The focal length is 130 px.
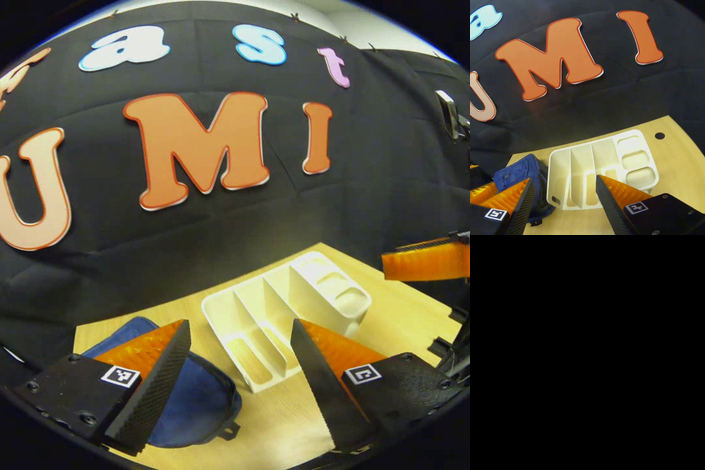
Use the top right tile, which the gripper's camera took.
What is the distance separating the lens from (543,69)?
395mm

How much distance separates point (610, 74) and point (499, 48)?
0.414m

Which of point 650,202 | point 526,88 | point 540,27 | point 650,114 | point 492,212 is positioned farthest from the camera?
point 650,114

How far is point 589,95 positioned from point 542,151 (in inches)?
16.79

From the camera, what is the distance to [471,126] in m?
0.443

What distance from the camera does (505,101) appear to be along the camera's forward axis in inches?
17.39

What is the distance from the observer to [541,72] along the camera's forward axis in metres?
0.401

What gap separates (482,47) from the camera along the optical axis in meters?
0.296

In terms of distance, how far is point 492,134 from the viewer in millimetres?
509

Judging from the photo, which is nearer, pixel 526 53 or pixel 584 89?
pixel 526 53

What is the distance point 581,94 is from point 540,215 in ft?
1.806

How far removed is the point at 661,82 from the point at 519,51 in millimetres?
573

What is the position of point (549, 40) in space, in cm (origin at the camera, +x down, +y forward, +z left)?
(-28.5, 33.7, 10.5)

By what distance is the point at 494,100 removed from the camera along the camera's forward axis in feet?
1.402

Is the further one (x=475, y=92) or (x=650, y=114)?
(x=650, y=114)

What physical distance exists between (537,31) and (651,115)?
25.04 inches

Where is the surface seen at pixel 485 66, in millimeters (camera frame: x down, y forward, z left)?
(-234, 340, 368)

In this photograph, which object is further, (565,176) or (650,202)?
(565,176)

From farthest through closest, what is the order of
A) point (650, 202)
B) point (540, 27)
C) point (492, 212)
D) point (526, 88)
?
point (526, 88) > point (540, 27) > point (650, 202) > point (492, 212)

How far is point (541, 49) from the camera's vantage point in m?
0.351

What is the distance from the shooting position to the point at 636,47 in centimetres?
38.8

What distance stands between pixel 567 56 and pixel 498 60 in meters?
0.250

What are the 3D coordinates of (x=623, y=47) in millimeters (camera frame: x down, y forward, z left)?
(-277, 388, -144)
